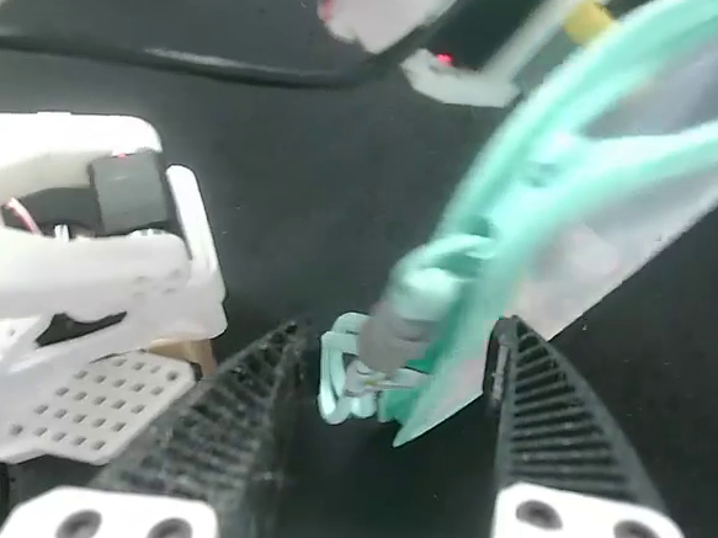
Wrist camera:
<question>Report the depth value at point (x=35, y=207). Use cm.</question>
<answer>30.8</answer>
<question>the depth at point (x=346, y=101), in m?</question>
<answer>0.370</answer>
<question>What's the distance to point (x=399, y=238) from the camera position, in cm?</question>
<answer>33.0</answer>
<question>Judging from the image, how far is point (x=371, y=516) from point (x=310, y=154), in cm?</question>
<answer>20.8</answer>
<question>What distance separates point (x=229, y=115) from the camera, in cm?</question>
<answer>35.5</answer>
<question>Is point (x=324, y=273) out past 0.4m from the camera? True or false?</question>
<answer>false</answer>
